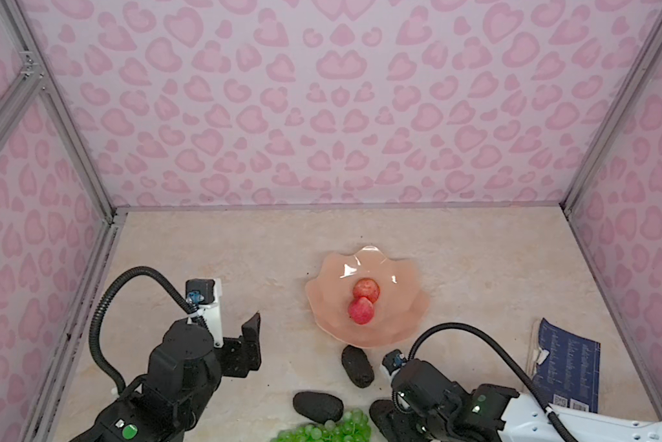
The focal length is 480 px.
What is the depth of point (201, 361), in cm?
53.0
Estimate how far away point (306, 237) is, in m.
1.182
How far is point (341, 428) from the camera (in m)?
0.838
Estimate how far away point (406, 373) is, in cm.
68.3
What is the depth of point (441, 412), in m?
0.643
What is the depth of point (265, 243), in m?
1.175
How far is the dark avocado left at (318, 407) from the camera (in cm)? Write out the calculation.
Endpoints: (293, 401), (343, 413)
Actual size ≈ 9.4 cm
Apparent size = √((343 - 293)² + (413 - 401)²) = 51 px
Depth = focal length × actual size / apparent size = 480 × 9.4 / 51 = 88.5 cm
